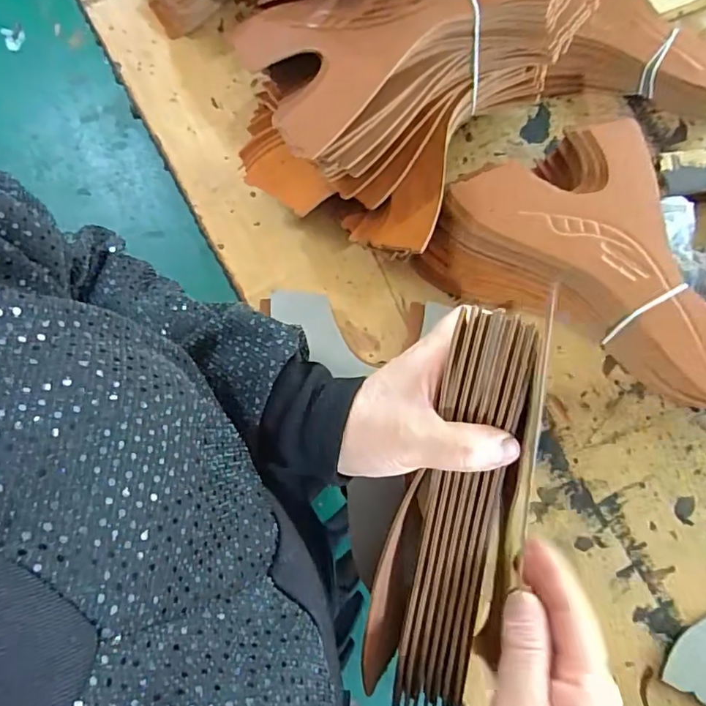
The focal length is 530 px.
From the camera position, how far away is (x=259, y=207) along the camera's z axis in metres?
0.429

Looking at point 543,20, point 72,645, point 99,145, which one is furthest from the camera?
point 99,145

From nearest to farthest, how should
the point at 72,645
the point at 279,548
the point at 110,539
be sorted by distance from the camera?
the point at 72,645 < the point at 110,539 < the point at 279,548

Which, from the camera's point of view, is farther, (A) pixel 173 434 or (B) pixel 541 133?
(B) pixel 541 133

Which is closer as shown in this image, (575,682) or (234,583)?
(234,583)

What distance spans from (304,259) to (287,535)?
0.232 metres

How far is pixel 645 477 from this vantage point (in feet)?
1.260

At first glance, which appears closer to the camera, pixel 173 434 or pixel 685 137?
pixel 173 434

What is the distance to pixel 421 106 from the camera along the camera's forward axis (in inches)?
15.36

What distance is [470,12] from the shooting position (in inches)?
13.80

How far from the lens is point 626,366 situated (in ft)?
1.321

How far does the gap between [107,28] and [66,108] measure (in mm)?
1240

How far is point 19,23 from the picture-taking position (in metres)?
1.509

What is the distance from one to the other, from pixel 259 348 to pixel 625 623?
12.15 inches

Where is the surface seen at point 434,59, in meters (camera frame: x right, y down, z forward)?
(0.056, -0.202, 0.375)

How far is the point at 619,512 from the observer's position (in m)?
0.378

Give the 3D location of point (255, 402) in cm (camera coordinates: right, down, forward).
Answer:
(-5.3, 2.8, 28.9)

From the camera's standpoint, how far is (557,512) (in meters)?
0.377

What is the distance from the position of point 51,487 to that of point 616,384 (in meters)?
0.376

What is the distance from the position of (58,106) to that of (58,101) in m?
0.016

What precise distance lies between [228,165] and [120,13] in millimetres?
182

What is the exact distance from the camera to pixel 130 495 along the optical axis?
0.184 metres

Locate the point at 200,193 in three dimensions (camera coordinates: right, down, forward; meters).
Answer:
(-0.122, -0.128, 0.428)
